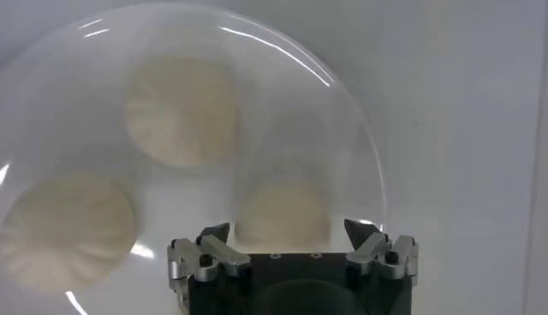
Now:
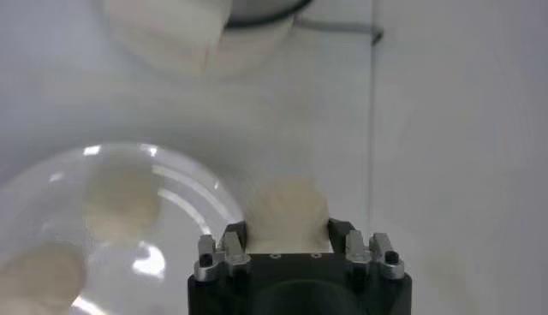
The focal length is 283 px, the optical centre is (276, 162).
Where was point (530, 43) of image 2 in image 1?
out of view
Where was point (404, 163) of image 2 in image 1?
out of view
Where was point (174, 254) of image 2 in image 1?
[264, 190]
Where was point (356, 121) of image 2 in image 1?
out of view
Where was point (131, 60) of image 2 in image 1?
out of view
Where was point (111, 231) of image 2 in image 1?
[171, 153]
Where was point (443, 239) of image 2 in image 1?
out of view
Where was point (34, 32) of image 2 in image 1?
out of view
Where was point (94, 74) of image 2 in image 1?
out of view
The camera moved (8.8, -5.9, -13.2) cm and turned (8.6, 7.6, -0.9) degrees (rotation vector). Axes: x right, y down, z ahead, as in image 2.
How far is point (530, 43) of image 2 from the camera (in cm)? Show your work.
Match in image 1: out of view, so can't triangulate
Estimated depth ≈ 62.5 cm
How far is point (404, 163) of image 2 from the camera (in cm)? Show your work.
Match in image 1: out of view, so can't triangulate
Estimated depth ≈ 48.3 cm
